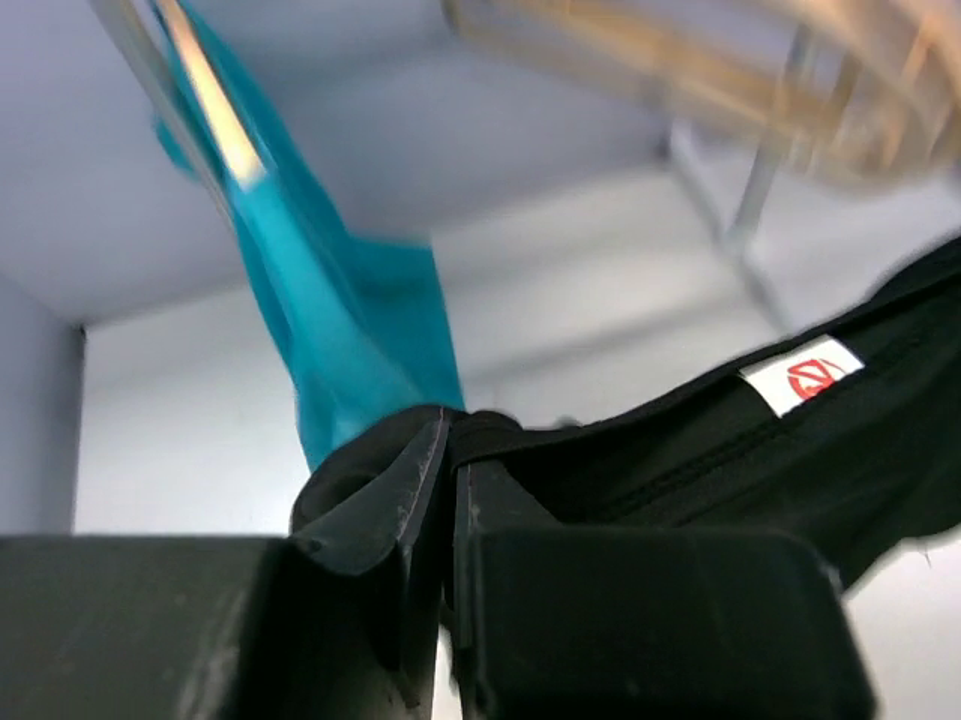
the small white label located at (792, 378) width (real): 0.6 inches.
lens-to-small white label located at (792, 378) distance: 7.0 inches.
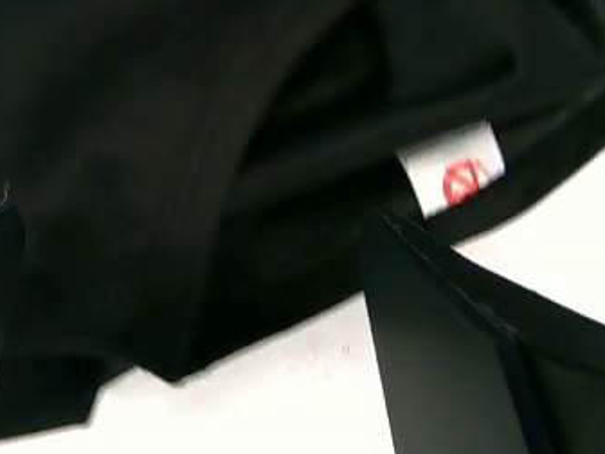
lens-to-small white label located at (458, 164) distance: 7.7 inches.
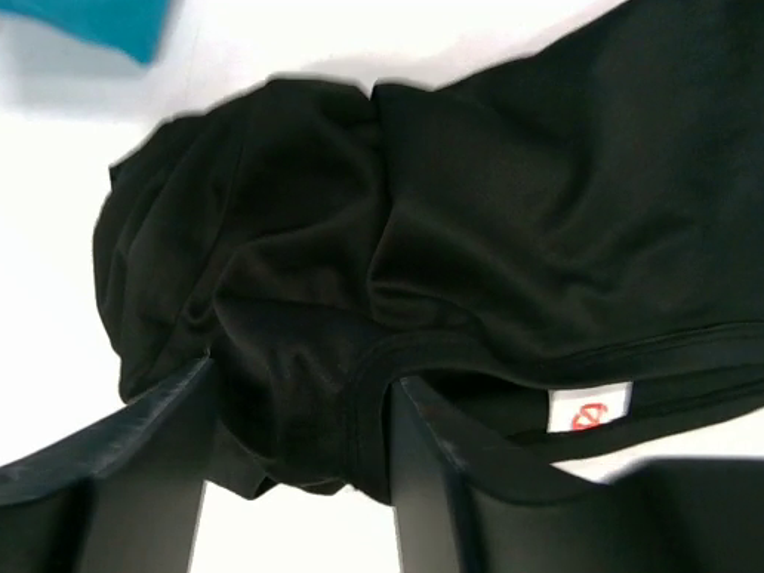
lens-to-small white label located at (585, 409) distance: 8.3 inches.
